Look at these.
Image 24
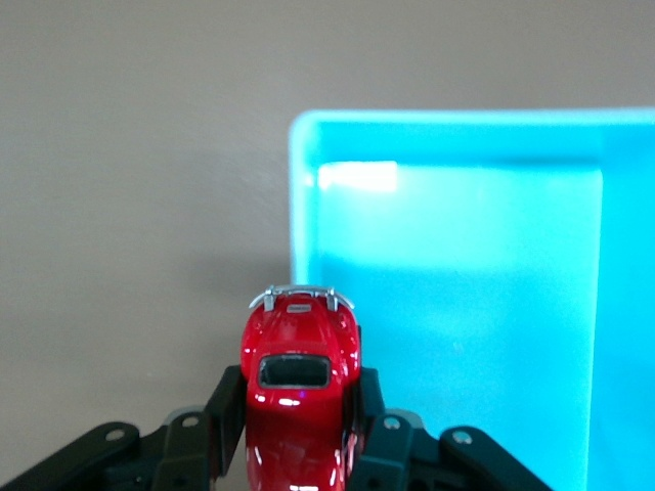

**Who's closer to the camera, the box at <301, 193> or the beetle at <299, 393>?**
the beetle

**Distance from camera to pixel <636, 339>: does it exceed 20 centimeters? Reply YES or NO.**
YES

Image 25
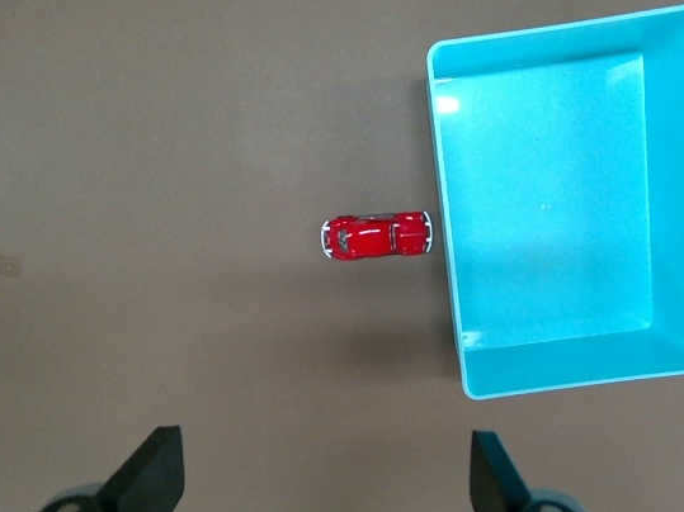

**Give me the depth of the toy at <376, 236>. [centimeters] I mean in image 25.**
49.6 centimeters

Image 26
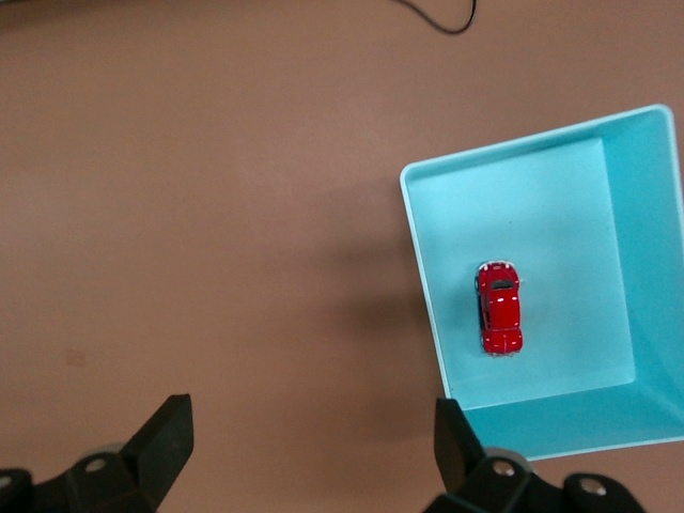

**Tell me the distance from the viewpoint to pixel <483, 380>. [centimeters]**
51.4 centimeters

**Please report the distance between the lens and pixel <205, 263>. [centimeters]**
52.5 centimeters

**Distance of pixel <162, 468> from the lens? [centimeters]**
12.4 centimeters

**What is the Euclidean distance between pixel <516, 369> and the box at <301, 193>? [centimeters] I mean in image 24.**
23.2 centimeters

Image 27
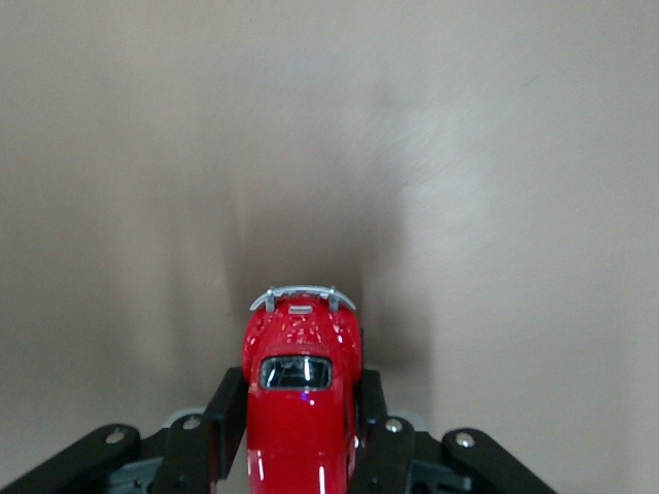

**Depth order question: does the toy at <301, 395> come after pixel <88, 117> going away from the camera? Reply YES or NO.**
NO

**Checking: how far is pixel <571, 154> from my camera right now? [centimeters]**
16.7 centimeters

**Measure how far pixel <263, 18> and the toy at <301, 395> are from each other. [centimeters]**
15.0 centimeters

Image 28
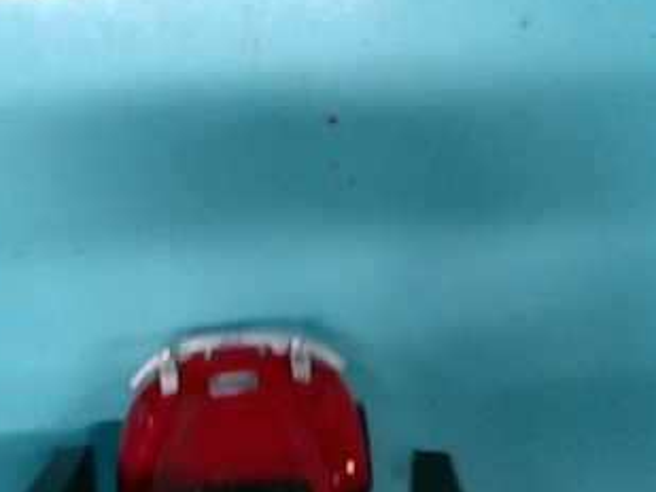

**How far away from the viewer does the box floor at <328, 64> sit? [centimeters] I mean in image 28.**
15.4 centimeters

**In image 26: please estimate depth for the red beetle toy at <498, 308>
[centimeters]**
45.9 centimeters

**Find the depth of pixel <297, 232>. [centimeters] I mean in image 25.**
53.9 centimeters

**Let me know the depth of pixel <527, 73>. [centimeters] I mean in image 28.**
15.6 centimeters

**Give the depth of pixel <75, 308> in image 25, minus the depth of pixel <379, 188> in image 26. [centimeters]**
7.9 centimeters

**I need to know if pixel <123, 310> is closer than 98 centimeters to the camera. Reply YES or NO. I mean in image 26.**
YES

